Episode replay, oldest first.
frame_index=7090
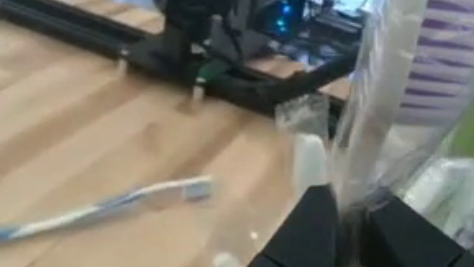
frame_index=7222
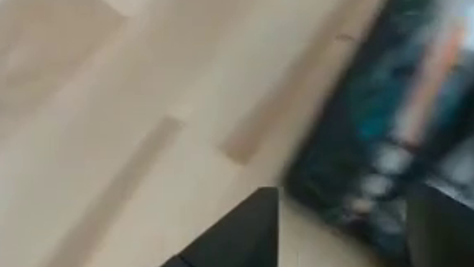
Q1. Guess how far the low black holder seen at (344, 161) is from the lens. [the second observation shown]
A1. The distance from the camera to the low black holder seen at (344, 161) is 23.9 centimeters.

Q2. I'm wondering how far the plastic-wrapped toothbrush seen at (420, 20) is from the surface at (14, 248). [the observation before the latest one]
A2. The Euclidean distance from the surface at (14, 248) to the plastic-wrapped toothbrush seen at (420, 20) measures 39.6 centimeters.

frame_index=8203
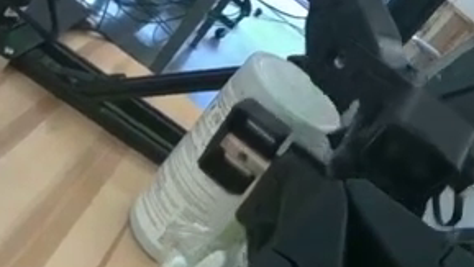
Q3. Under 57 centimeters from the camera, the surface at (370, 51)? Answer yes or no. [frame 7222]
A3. Yes

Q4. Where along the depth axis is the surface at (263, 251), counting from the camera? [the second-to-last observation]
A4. Measured from the camera, the surface at (263, 251) is 8.0 centimeters away.

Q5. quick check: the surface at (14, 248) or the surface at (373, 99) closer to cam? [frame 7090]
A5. Of the surface at (14, 248) and the surface at (373, 99), nearest the camera position is the surface at (373, 99).

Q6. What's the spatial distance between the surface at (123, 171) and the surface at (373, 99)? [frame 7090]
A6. Measured in 3D, the distance from the surface at (123, 171) to the surface at (373, 99) is 44.4 centimeters.

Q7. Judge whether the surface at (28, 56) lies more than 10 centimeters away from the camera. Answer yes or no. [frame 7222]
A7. Yes

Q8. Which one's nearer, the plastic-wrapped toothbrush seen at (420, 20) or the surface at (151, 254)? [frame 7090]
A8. Between the plastic-wrapped toothbrush seen at (420, 20) and the surface at (151, 254), the one more in the foreground is the plastic-wrapped toothbrush seen at (420, 20).

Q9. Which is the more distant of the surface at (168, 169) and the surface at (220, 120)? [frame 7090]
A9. Depth comparison of the surface at (168, 169) and the surface at (220, 120): the farther is the surface at (220, 120).

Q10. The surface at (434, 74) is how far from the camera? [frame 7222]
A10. Along the camera's viewing axis, the surface at (434, 74) is 18.0 centimeters out.

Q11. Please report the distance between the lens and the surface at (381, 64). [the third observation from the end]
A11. The surface at (381, 64) lies at roughly 8.1 centimeters from the camera.

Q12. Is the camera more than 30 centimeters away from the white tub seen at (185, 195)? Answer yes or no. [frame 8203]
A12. Yes

